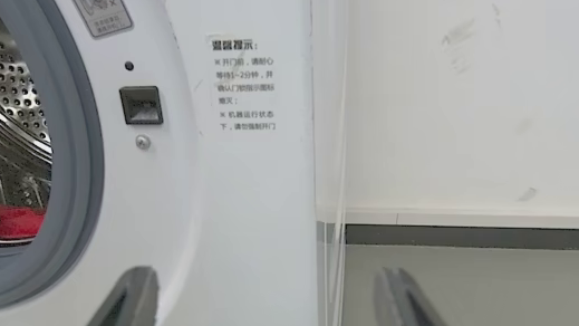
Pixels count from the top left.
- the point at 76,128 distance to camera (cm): 33
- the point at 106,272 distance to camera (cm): 38
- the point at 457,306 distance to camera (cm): 85
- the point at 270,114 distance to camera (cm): 29
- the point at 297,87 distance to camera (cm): 28
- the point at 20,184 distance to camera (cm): 73
